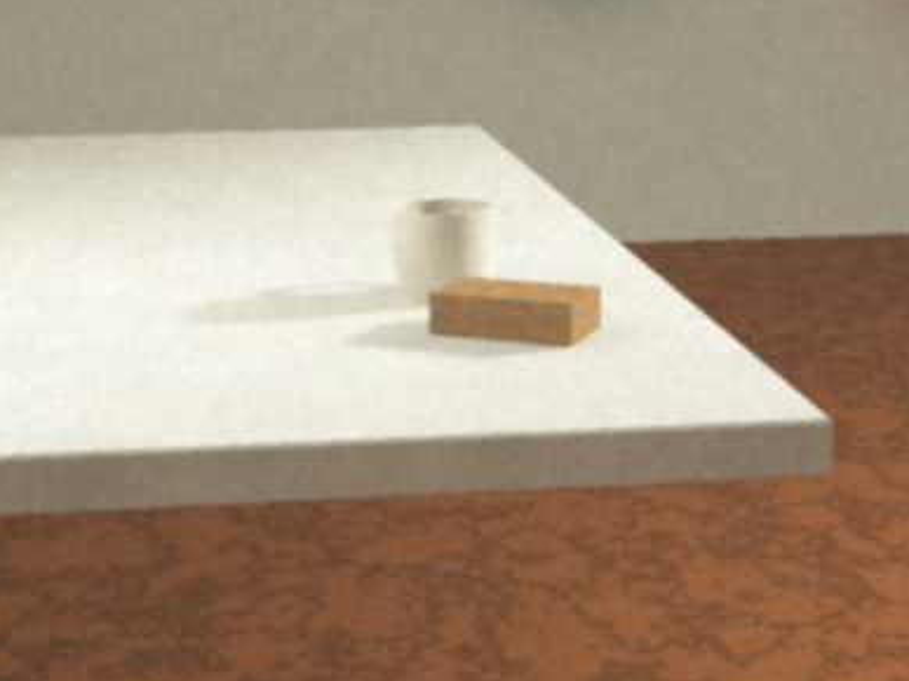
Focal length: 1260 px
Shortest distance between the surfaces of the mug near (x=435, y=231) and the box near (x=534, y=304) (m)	0.03 m
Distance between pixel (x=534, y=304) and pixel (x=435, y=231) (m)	0.12 m
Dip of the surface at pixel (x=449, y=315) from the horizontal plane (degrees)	90°
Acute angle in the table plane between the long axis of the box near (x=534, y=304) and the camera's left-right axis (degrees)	25°
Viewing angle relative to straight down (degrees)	76°
